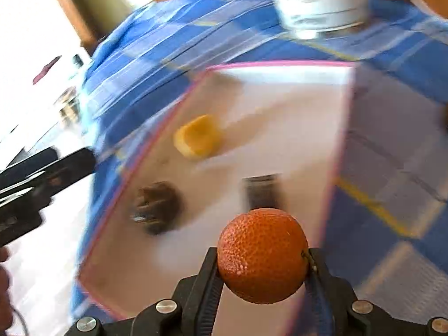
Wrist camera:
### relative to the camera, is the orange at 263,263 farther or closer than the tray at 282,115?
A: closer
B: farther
A

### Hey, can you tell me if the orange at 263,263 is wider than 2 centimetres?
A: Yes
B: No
A

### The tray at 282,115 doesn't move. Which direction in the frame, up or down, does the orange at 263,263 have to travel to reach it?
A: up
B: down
A

